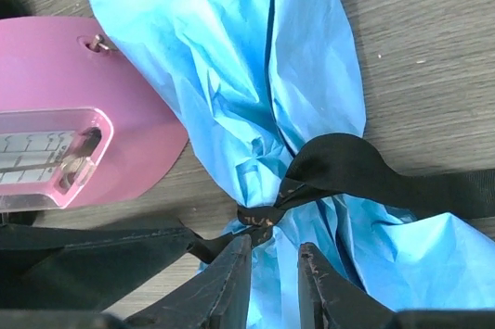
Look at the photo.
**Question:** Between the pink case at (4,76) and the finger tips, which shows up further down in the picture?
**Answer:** the finger tips

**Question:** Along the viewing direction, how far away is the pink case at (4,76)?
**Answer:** 20 centimeters

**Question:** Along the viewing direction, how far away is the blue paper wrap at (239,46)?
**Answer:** 17 centimeters

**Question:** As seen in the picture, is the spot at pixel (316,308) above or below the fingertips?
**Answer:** below

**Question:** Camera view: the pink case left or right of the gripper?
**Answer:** left

